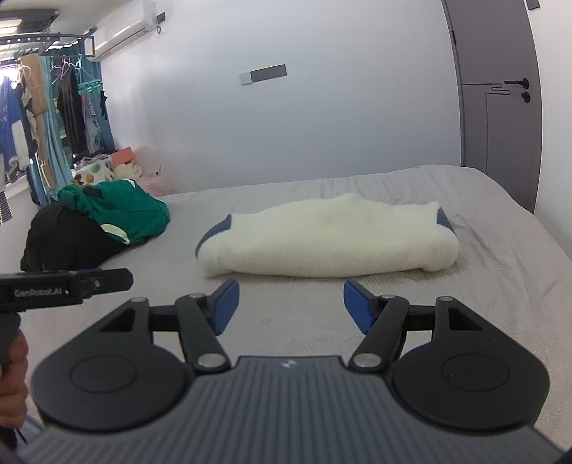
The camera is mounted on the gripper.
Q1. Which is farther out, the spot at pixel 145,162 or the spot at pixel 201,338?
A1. The spot at pixel 145,162.

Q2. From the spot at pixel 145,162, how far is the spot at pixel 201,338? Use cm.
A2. 243 cm.

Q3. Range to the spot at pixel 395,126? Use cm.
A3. 176 cm.

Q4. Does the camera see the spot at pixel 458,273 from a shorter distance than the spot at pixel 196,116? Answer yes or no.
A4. Yes.

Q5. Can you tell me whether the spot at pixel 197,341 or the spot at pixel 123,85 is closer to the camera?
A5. The spot at pixel 197,341.

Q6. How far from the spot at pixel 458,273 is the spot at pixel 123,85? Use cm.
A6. 259 cm.

